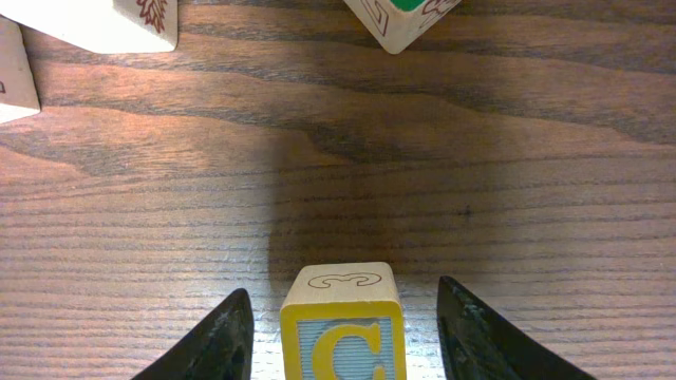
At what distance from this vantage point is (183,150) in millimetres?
112

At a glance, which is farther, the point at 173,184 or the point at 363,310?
the point at 173,184

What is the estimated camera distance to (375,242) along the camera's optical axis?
10.9 centimetres

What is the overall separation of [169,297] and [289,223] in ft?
0.162

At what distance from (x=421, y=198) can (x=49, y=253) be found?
0.129m

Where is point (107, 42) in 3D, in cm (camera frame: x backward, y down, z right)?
(-10.2, -4.4, -6.8)

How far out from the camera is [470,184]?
0.105m

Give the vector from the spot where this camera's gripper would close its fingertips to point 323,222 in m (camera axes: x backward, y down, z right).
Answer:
(-0.015, -0.024, -0.003)

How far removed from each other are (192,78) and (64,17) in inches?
1.34

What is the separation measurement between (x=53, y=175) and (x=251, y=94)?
0.075m

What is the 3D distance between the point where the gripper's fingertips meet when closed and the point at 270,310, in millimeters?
29

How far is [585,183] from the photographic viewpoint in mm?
102

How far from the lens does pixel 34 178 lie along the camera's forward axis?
117mm

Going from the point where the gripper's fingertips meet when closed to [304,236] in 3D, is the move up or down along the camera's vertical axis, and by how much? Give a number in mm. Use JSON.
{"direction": "up", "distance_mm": 19}

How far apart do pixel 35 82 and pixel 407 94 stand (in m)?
0.124

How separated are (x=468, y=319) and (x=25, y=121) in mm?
150

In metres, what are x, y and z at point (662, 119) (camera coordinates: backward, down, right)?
(-0.099, -0.020, 0.096)

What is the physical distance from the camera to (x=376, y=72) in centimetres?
10.5

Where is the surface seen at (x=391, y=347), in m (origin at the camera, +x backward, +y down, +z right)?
(-0.079, 0.037, 0.013)

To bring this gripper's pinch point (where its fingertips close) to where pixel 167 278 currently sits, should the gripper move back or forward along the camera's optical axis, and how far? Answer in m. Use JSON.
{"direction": "forward", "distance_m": 0.021}

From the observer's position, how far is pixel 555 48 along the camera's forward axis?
3.95 inches

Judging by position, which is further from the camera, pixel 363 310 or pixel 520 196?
pixel 520 196

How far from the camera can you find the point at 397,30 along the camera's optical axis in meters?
0.085

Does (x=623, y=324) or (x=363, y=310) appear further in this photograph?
(x=623, y=324)

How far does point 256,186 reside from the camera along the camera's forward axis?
4.36 inches
